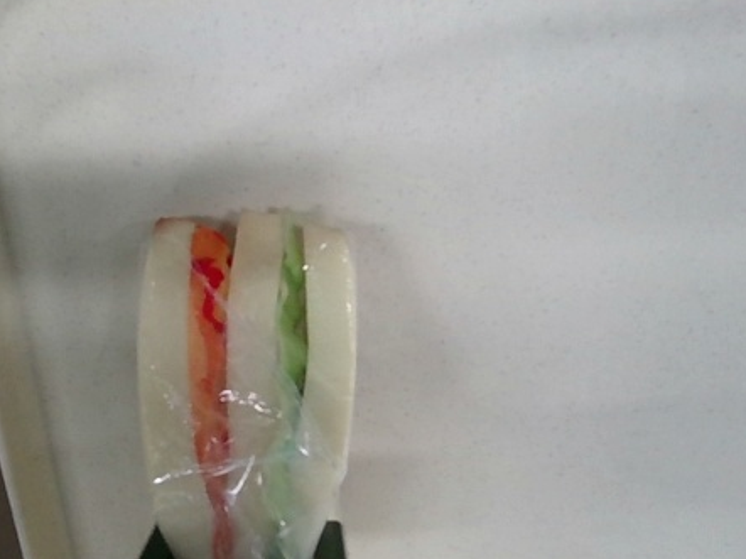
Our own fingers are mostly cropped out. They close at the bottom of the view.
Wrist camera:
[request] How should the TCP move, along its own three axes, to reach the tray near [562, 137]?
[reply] 7.8 cm to the right; 10.3 cm up; 1.7 cm forward
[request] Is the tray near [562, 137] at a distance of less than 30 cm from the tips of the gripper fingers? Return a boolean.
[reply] true
